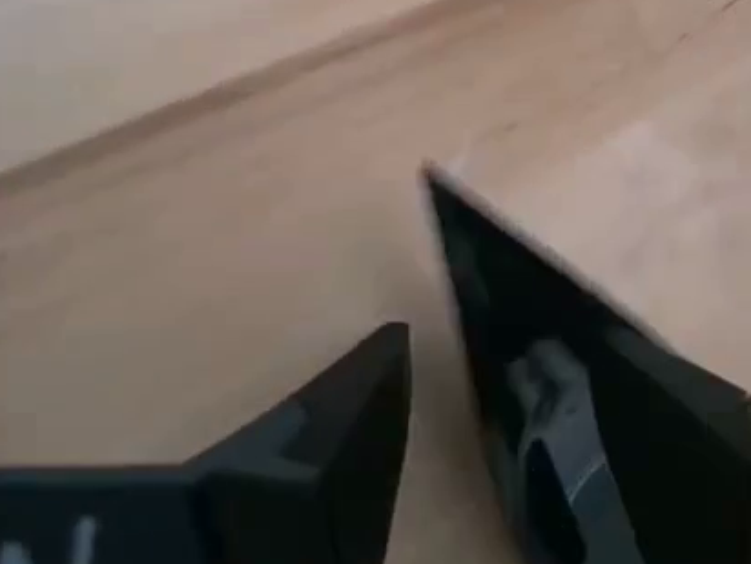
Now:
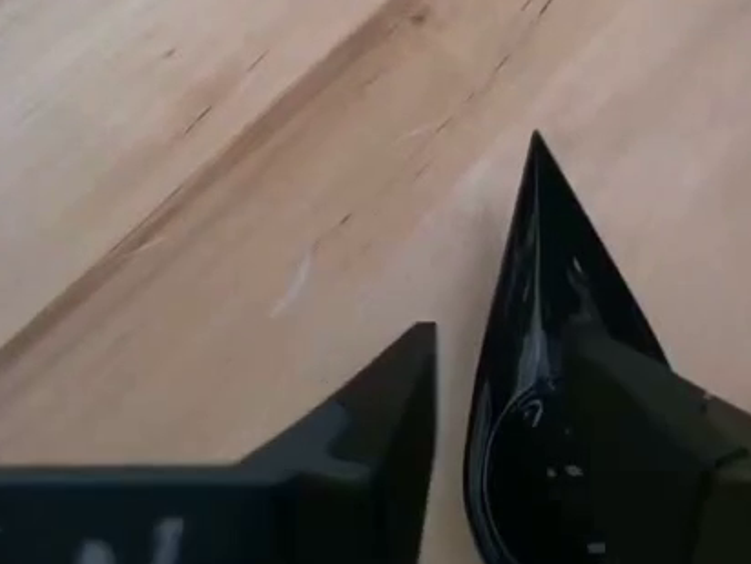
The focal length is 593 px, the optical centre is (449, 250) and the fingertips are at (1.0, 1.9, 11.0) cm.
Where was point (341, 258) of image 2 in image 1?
[499, 162]
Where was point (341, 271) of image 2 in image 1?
[497, 174]
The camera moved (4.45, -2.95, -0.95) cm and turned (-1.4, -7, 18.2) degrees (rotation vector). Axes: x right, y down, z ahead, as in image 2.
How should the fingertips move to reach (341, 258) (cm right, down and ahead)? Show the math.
Same point in image 1: (499, 162)
Lens distortion: small
Without the rotation = (499, 162) rotated by (1.4, 7, -18.2) degrees = (539, 123)
Parallax in x = 539 − 341 = 198 px
Pixels from centre = 539 − 449 = 90 px
Depth = (focal length × move right − pixels from centre × move ahead) ÷ parallax = (593 × 4.45 − 90 × (-0.95)) ÷ 198 = (2638.85 − (-85.5)) ÷ 198 = 2724.35 ÷ 198 = 13.8 cm
Right of the camera = (x − centre x) × depth ÷ focal length = (341 − 449) × 13.8 ÷ 593 = -2.5 cm
Down from the camera = (y − centre y) × depth ÷ focal length = (258 − 250) × 13.8 ÷ 593 = 0.2 cm
From the fingertips = (right, down, depth) − fingertips = (-2.5, 0.2, 13.8) − (1.0, 1.9, 11.0) = (-3.5, -1.7, 2.8) cm
Between the fingers? no
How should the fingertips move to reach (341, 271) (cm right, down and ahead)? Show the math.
Same point in image 1: (497, 174)
Lens distortion: small
Without the rotation = (497, 174) rotated by (1.4, 7, -18.2) degrees = (541, 135)
Parallax in x = 541 − 341 = 200 px
Pixels from centre = 541 − 449 = 92 px
Depth = (focal length × move right − pixels from centre × move ahead) ÷ parallax = (593 × 4.45 − 92 × (-0.95)) ÷ 200 = (2638.85 − (-87.4)) ÷ 200 = 2726.25 ÷ 200 = 13.6 cm
Right of the camera = (x − centre x) × depth ÷ focal length = (341 − 449) × 13.6 ÷ 593 = -2.5 cm
Down from the camera = (y − centre y) × depth ÷ focal length = (271 − 250) × 13.6 ÷ 593 = 0.5 cm
From the fingertips = (right, down, depth) − fingertips = (-2.5, 0.5, 13.6) − (1.0, 1.9, 11.0) = (-3.5, -1.4, 2.6) cm
Between the fingers? no
